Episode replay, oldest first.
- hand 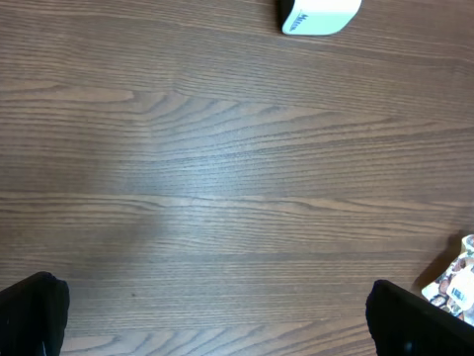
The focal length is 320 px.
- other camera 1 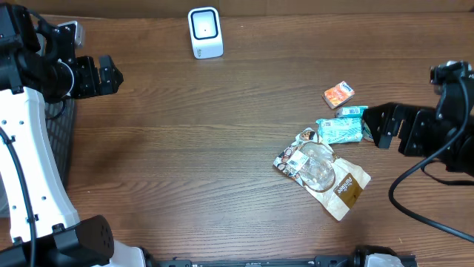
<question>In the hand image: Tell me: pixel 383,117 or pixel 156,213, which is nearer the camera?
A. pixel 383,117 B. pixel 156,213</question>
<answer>B. pixel 156,213</answer>
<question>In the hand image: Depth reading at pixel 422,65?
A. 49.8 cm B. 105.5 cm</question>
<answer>A. 49.8 cm</answer>
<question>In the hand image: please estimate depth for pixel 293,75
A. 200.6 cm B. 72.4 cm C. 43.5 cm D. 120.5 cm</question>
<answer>C. 43.5 cm</answer>
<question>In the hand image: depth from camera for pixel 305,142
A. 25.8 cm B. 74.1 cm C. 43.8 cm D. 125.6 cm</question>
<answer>C. 43.8 cm</answer>
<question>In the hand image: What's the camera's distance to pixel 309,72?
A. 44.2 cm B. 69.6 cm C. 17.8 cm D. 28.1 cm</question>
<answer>A. 44.2 cm</answer>
